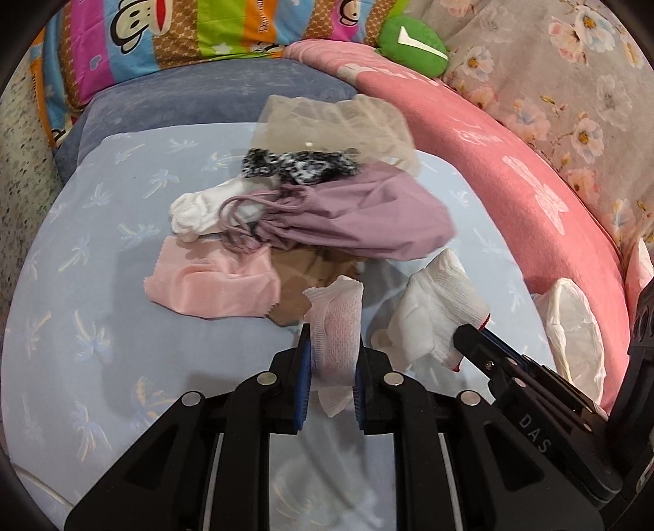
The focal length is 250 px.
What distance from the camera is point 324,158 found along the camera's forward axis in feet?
0.535

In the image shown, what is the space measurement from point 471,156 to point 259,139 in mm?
437

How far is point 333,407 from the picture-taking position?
5.00 inches

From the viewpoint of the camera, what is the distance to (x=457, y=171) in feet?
1.344

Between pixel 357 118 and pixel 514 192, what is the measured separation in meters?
0.401

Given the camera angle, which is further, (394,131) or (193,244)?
(193,244)

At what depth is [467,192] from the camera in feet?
1.203

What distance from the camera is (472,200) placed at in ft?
1.167

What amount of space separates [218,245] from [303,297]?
0.087 m

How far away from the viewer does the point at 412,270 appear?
235 millimetres

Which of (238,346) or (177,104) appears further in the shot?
(177,104)

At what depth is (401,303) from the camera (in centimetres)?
15.7

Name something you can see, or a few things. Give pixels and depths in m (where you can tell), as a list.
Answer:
- black-and-white scrunchie (302, 165): 0.159 m
- green plush (413, 44)
- pink blanket (510, 163): 0.440 m
- glove (442, 310): 0.150 m
- white plastic bag (572, 331)
- pink cloth (216, 281): 0.161 m

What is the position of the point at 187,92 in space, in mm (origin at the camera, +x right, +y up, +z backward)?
(-301, 363, -360)

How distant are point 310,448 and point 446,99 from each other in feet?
2.929

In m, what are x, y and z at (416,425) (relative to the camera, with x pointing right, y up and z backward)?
(0.022, -0.042, -0.055)

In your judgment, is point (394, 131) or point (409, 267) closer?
point (394, 131)

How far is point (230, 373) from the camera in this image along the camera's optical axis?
0.484 ft
